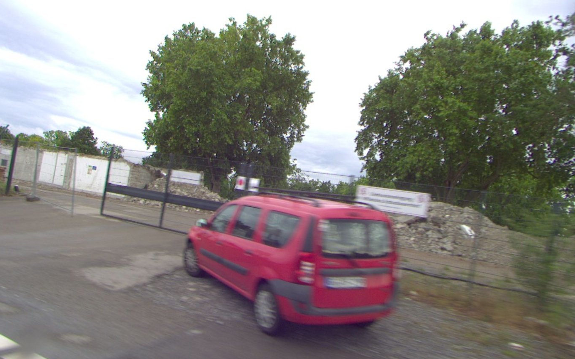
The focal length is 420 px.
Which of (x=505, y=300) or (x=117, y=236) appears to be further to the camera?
(x=117, y=236)

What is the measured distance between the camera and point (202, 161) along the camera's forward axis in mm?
61573

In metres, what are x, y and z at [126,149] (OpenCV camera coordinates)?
(-4.95, -0.88, 12.70)

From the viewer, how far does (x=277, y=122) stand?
56980mm

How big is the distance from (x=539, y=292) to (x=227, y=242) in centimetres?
568

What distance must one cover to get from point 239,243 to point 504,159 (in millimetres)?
40426

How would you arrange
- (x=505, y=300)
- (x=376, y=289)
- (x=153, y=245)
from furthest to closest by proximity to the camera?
(x=153, y=245) > (x=505, y=300) > (x=376, y=289)

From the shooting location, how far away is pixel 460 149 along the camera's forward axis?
35.9 m

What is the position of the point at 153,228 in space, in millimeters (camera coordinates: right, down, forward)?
(-3798, 1338, 11617)

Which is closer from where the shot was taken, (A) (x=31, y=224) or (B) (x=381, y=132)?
(A) (x=31, y=224)

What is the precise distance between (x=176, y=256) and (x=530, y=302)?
22.0 ft

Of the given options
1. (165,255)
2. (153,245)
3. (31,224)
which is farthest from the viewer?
(31,224)

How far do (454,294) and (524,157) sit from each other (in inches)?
1446

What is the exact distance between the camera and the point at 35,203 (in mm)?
13673

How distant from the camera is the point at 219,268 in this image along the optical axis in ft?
20.7

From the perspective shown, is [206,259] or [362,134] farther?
[362,134]

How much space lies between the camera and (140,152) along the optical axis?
40.9 feet

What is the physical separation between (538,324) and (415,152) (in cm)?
3057

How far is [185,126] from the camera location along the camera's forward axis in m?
50.1

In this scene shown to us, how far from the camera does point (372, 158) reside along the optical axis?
40211 mm

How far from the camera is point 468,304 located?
24.1 feet

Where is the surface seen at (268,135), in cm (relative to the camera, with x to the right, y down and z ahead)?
(-269, -568, 5702)

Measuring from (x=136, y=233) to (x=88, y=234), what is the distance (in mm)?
1148
